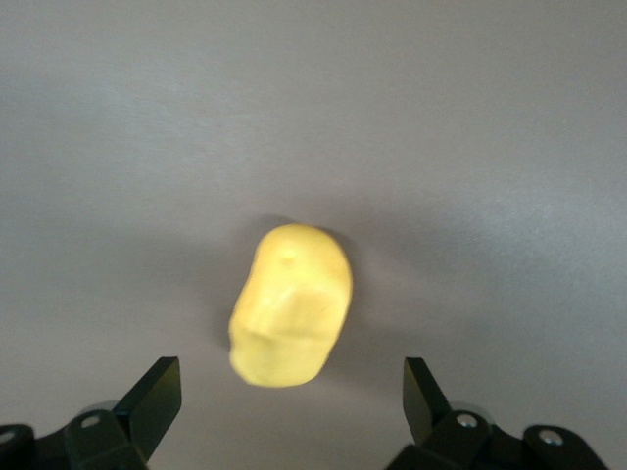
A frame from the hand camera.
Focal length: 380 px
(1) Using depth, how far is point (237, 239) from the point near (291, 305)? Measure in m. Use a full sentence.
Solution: The point near (291, 305) lies at a distance from point (237, 239) of about 0.066 m.
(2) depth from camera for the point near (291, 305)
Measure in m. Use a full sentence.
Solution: The point near (291, 305) appears at a camera distance of 0.176 m.
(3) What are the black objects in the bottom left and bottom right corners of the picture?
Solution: Gripper fingers
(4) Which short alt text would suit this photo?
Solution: Yellow lump on a plain grey surface
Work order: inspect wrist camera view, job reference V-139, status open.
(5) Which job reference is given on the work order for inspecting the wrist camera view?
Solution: The job reference is V-139.
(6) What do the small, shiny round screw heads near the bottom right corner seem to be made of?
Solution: They seem to be made of metal.
